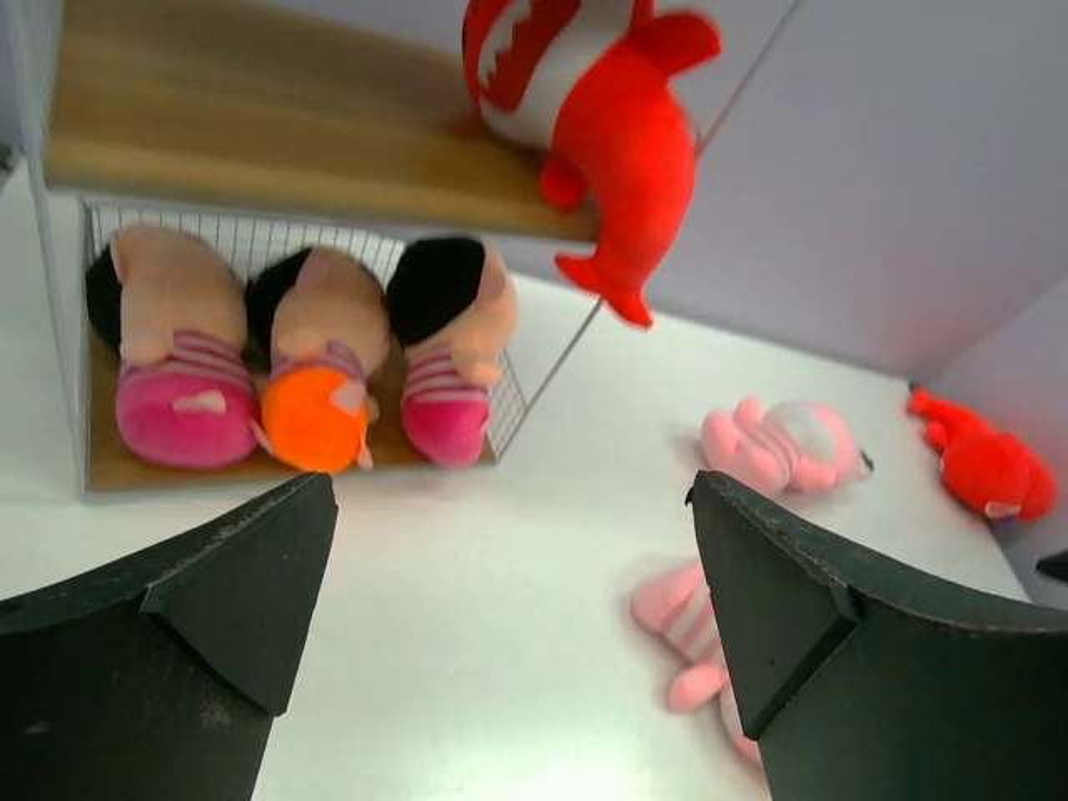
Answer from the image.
With the shark as the goal, is the required motion of the dolls to the left or to the right in the image?
right

To get the shark to the dolls, which way does it have to go in the frame: down or up?
down

